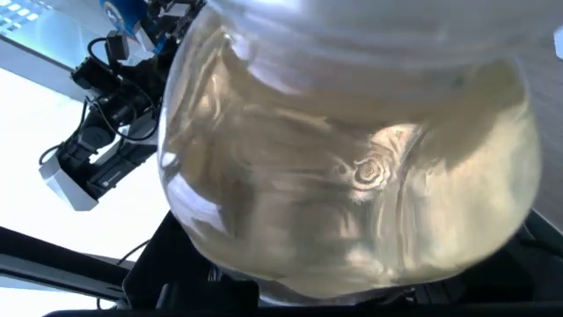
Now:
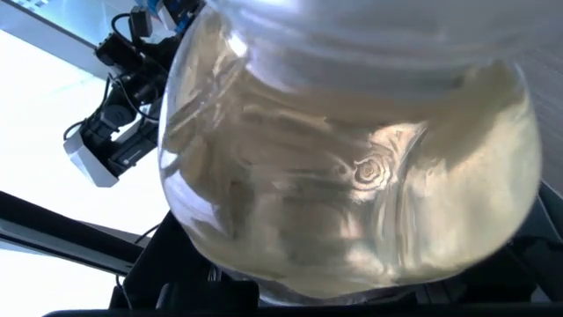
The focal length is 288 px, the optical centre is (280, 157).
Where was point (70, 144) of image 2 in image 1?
[47, 169]
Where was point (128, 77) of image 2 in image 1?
[106, 99]
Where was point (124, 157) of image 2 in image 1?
[103, 179]
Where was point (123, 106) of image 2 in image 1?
[101, 128]
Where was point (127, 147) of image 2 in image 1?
[107, 169]
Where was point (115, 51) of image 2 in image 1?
[92, 74]
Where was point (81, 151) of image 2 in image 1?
[58, 175]
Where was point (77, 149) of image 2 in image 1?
[54, 173]
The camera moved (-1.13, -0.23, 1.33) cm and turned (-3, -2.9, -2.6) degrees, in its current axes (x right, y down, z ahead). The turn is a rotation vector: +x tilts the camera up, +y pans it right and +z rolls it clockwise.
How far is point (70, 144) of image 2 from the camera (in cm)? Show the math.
Match in image 1: (47, 169)
Lens distortion: small
Corrected for the turn = (47, 169) rotated by (3, 2.9, 2.6) degrees = (70, 144)
Disparity in x = 70 − 70 = 0 px, too small to triangulate
Depth by eye ≈ 55.0 cm
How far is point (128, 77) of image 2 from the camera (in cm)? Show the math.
Match in image 1: (106, 99)
Lens distortion: small
Corrected for the turn = (106, 99) rotated by (3, 2.9, 2.6) degrees = (126, 78)
Disparity in x = 126 − 128 = -2 px, too small to triangulate
Depth by eye ≈ 48.7 cm
